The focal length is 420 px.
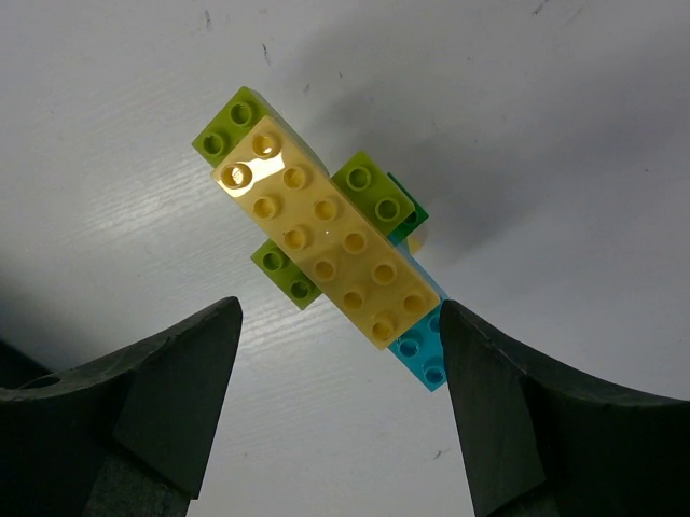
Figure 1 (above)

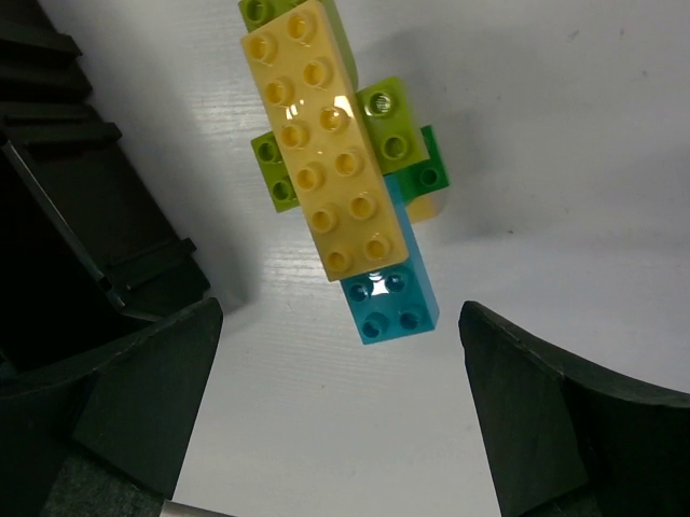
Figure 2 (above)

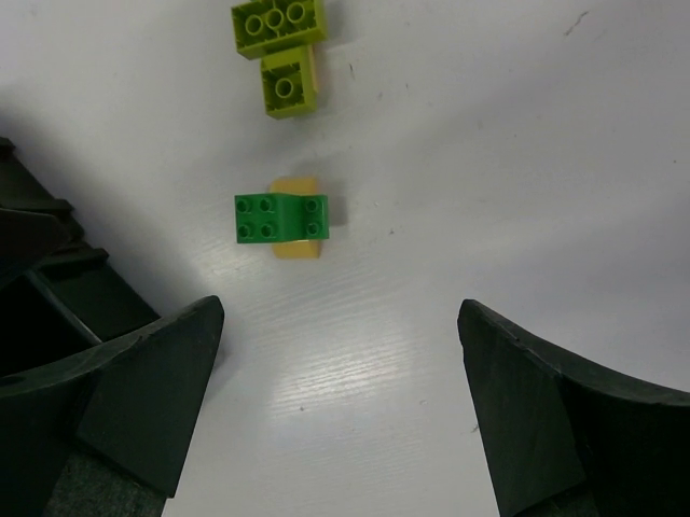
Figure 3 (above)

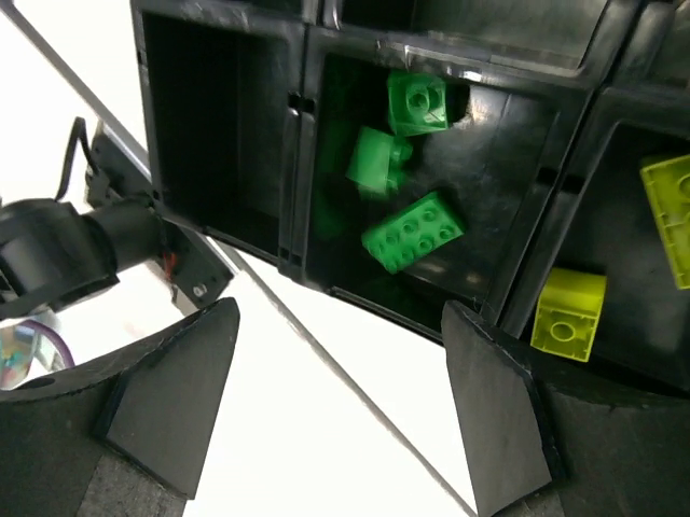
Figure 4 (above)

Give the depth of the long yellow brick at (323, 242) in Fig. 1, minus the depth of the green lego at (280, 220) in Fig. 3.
-10.7 centimeters
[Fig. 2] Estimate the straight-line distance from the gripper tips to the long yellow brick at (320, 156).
5.6 centimeters
